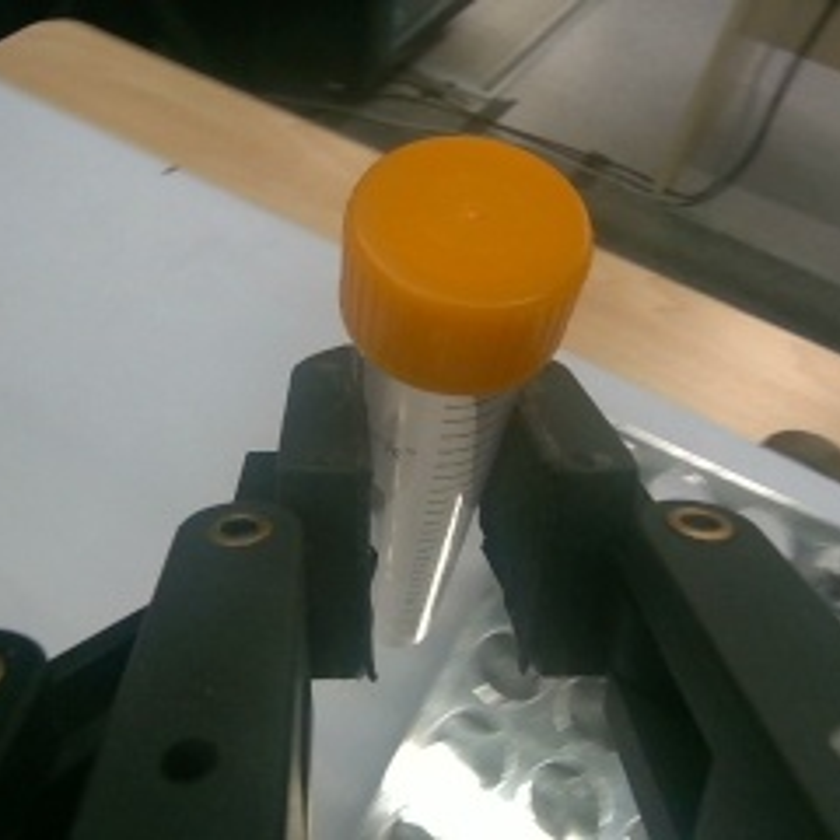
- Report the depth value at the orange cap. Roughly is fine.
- approx. 6 centimeters
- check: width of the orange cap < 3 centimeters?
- yes
